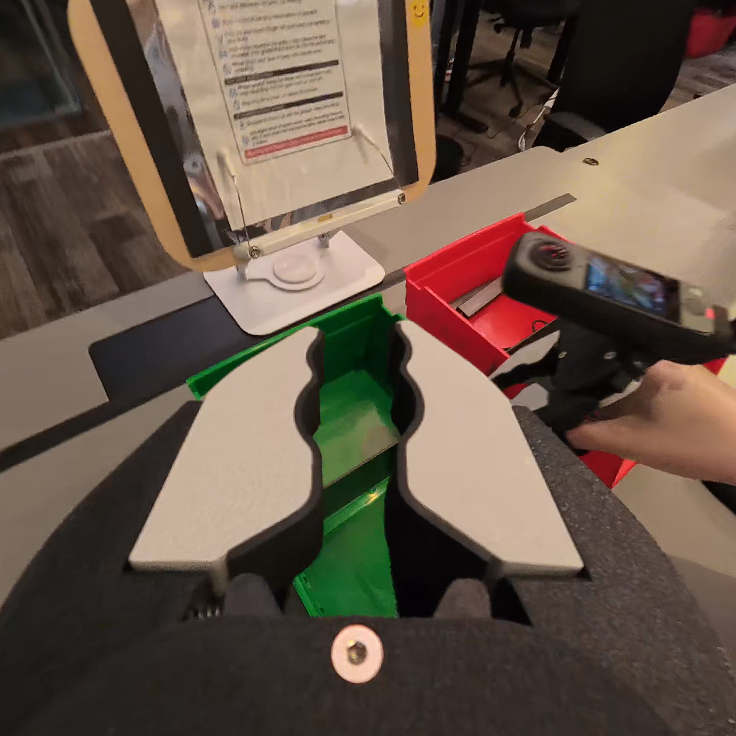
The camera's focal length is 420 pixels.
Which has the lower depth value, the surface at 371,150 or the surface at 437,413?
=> It's the surface at 437,413.
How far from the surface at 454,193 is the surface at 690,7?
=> approx 49 inches
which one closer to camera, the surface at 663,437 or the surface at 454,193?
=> The nearer one is the surface at 663,437.
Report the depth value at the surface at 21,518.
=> About 15 inches from the camera.
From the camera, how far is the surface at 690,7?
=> The surface at 690,7 sits about 50 inches away.
